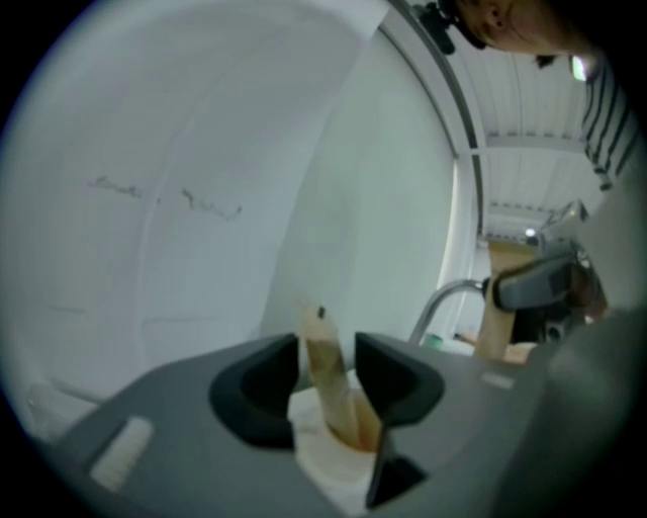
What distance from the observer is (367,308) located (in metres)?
0.48

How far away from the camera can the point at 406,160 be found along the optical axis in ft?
1.72

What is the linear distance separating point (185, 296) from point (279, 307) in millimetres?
222

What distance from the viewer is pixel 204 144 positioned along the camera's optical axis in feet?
0.23

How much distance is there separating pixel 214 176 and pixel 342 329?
1.446 ft

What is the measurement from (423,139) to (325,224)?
0.86 m

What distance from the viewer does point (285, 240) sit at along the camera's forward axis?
0.912 ft

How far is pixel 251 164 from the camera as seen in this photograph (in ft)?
0.30

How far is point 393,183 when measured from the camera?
1.555 feet

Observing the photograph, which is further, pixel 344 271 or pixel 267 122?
pixel 344 271

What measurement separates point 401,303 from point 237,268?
73.3cm

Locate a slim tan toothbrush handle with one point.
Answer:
[327, 376]

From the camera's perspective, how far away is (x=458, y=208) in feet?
3.86

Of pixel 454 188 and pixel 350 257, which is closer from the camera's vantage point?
pixel 350 257

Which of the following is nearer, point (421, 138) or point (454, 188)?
point (421, 138)

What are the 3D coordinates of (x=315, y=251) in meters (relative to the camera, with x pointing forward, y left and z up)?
(0.323, 0.019, 0.016)

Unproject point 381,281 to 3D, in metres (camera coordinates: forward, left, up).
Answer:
(0.505, -0.195, -0.079)

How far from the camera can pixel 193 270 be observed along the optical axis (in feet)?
0.27
